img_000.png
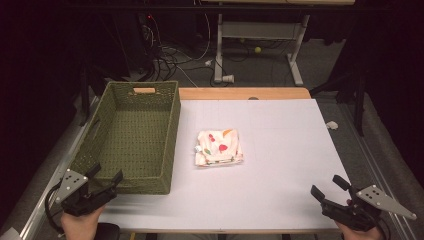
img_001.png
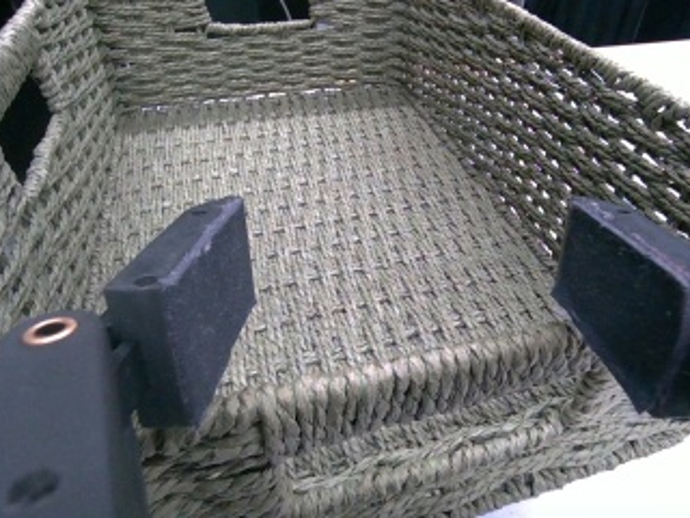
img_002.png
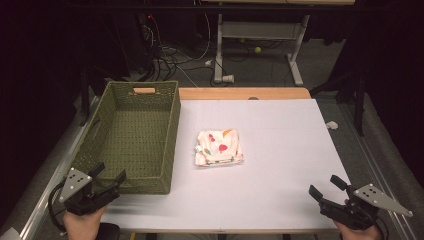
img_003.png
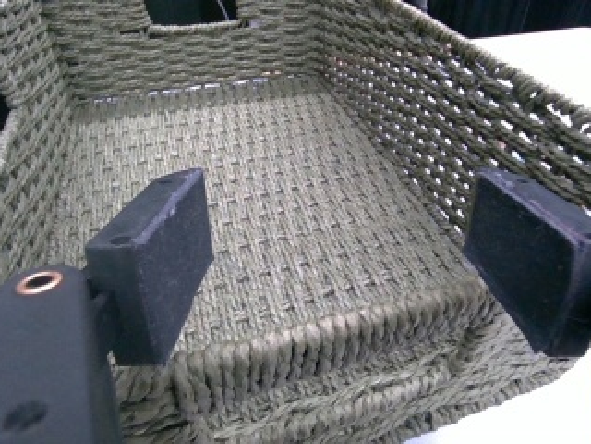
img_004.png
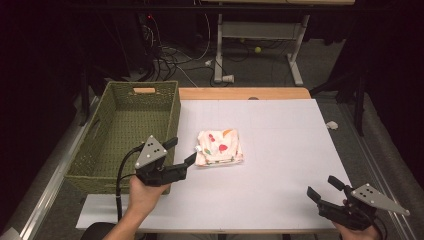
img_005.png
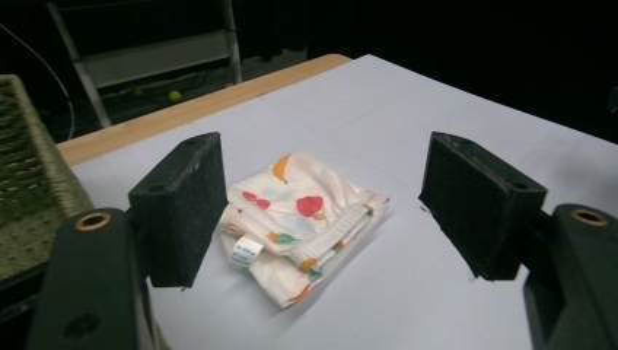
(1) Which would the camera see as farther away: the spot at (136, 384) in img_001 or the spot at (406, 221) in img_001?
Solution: the spot at (406, 221) in img_001
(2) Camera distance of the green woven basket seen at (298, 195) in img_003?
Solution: around 29.8 cm
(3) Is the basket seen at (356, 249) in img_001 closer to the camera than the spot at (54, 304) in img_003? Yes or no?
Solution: no
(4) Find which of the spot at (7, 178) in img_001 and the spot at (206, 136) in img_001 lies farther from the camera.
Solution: the spot at (206, 136) in img_001
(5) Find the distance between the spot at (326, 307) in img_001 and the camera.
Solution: around 24.6 cm
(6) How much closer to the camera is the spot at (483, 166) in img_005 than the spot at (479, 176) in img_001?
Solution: 24.9 cm
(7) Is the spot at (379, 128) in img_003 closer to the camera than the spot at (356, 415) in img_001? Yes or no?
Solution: no
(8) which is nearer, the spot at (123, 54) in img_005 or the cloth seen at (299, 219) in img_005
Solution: the cloth seen at (299, 219) in img_005
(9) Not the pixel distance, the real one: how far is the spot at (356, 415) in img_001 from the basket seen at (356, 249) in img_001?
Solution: around 19.1 cm
